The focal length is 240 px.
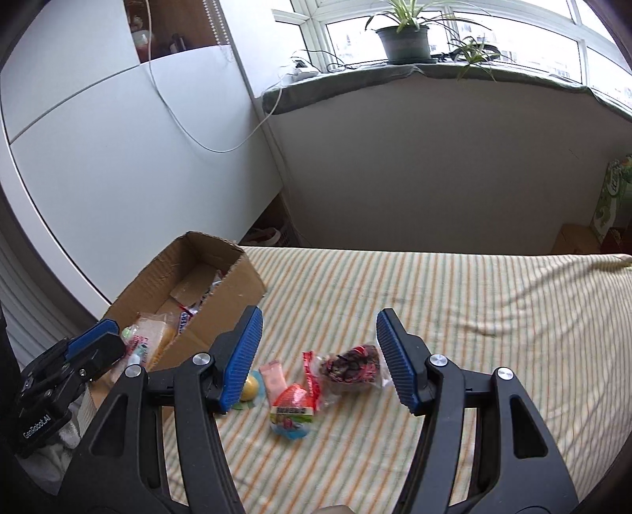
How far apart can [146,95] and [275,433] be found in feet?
1.907

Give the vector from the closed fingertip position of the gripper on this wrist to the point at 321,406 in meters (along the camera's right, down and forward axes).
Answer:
(0.002, 0.092, 0.040)

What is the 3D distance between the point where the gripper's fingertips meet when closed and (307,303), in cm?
13.3

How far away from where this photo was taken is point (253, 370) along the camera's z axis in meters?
0.214

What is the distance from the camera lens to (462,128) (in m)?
0.463

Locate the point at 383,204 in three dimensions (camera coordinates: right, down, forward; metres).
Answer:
(0.198, -0.137, 0.707)

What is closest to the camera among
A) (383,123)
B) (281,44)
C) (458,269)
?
(458,269)

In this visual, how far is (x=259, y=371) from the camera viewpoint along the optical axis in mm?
211

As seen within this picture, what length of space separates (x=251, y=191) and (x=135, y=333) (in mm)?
525

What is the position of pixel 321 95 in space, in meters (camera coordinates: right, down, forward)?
(0.010, -0.403, 0.549)

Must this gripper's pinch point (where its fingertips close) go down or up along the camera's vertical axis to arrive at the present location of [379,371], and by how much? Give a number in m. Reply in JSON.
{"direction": "down", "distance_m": 0.054}

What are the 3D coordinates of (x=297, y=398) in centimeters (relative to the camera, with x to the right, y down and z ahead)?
(-1.6, 12.0, 17.0)

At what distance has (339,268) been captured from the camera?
0.284 metres

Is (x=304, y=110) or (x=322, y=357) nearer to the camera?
(x=322, y=357)

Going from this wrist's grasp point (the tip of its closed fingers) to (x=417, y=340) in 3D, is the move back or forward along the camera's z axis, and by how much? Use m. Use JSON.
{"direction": "back", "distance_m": 0.043}

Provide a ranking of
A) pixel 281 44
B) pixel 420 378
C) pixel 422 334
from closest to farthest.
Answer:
pixel 420 378 → pixel 422 334 → pixel 281 44

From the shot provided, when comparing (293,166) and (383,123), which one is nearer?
(383,123)

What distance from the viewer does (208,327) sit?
21.7cm

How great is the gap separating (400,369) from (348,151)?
25.32 inches

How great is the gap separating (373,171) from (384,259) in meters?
0.445

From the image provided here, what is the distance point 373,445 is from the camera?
138mm

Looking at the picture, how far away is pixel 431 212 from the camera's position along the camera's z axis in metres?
0.659

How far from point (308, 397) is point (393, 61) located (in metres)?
0.718

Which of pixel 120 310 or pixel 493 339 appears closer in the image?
pixel 493 339

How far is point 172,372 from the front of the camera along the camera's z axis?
0.068m

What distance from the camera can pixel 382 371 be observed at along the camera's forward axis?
0.594 feet

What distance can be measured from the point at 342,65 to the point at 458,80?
60.7 centimetres
